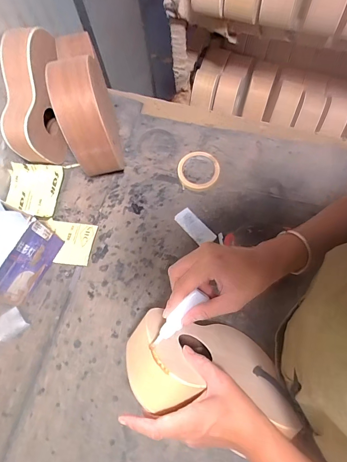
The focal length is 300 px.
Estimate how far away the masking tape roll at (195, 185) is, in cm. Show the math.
Opposite edges: (176, 171), (220, 171)
Actual size ≈ 10.5 cm
Size in pixels = 220 - 176 = 44 px
Distance = focal length × actual size / size in pixels = 300 × 10.5 / 44 = 71.6 cm
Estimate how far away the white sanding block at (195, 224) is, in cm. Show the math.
Opposite edges: (180, 211), (213, 242)
Actual size ≈ 10.2 cm
Size in pixels = √((213 - 180)² + (242 - 211)²) = 45 px
Distance = focal length × actual size / size in pixels = 300 × 10.2 / 45 = 68.0 cm
